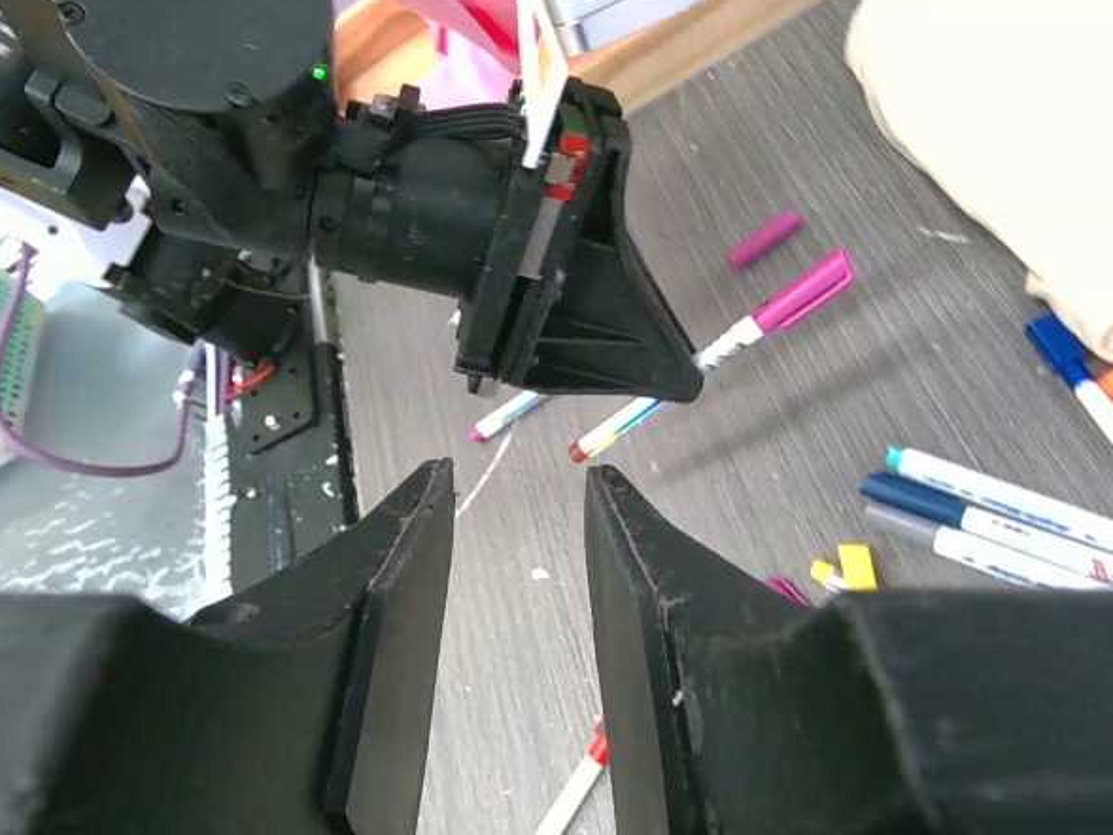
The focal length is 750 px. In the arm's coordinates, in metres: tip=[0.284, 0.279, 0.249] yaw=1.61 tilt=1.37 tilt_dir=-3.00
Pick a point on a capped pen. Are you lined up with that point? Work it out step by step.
Capped pen: pixel (794, 297)
Going straight down, the gripper lands at: (755, 641)
Offset right in the image: about 0.051 m
Offset up in the image: about 0.108 m
Image right, in the arm's axes = (cos(yaw), sin(yaw)) = (cos(1.61), sin(1.61)) = (-0.039, 0.999)
Image up, in the arm's axes = (-sin(yaw), cos(yaw)) = (-0.999, -0.039)
Move = offset right * image right + offset up * image up = 0.051 * (-0.039, 0.999) + 0.108 * (-0.999, -0.039) = (-0.110, 0.047) m
New position = tip + move = (0.284, 0.279) + (-0.110, 0.047) = (0.174, 0.326) m
Distance to move = sqrt((-0.110)^2 + 0.047^2) = 0.120 m
Lined up (within 0.02 m)? 0.120 >= 0.02, so no
